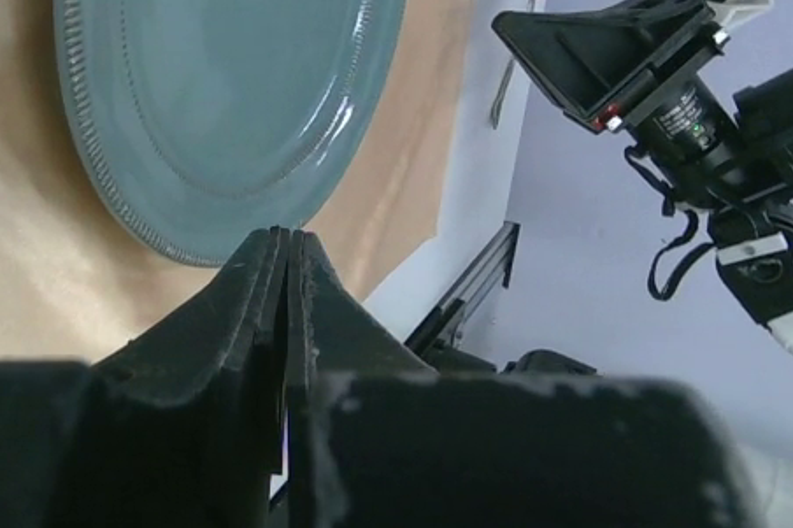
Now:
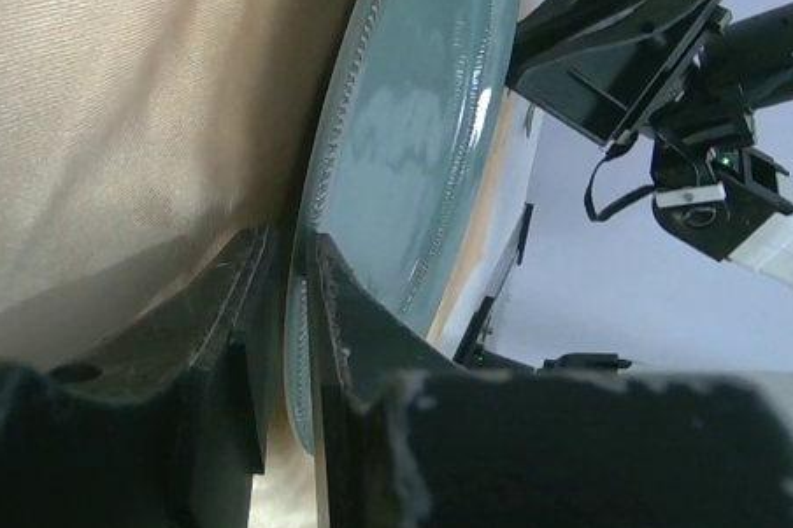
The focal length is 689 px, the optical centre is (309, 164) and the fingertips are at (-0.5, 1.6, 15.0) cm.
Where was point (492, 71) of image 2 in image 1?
out of view
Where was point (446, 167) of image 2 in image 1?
[337, 56]
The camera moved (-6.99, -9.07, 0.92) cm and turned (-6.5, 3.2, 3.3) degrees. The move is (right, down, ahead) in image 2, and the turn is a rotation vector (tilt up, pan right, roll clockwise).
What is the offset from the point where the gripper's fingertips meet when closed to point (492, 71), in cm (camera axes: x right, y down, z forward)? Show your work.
Same point in image 1: out of view, so can't triangulate
Estimated depth ≈ 31.6 cm
Right of the camera = (x − centre x) × depth / focal length = (492 − 309) × 31.6 / 689 = 8.4 cm
Down from the camera = (y − centre y) × depth / focal length = (71 − 164) × 31.6 / 689 = -4.3 cm
From the fingertips = (right, down, depth) − fingertips = (8.4, -4.3, 31.6) − (-0.5, 1.6, 15.0) = (8.9, -5.9, 16.6) cm
Between the fingers? no
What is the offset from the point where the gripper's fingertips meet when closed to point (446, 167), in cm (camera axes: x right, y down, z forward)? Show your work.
Same point in image 1: (337, 56)
Lens distortion: small
With the camera's turn undone = (337, 56) rotated by (6.5, -3.2, -3.3) degrees = (290, -26)
Shift in y = -26 − 167 = -193 px
Pixels from centre = -26 − 164 = -190 px
Depth = (focal length × move down − pixels from centre × move ahead) / shift = (689 × (-9.07) − (-190) × 0.92) / (-193) = (-6249.23 − (-174.8)) / (-193) = -6074.43 / (-193) = 31.5 cm
Right of the camera = (x − centre x) × depth / focal length = (446 − 309) × 31.5 / 689 = 6.3 cm
Down from the camera = (y − centre y) × depth / focal length = (167 − 164) × 31.5 / 689 = 0.1 cm
From the fingertips = (right, down, depth) − fingertips = (6.3, 0.1, 31.5) − (-0.5, 1.6, 15.0) = (6.8, -1.5, 16.5) cm
Between the fingers? no
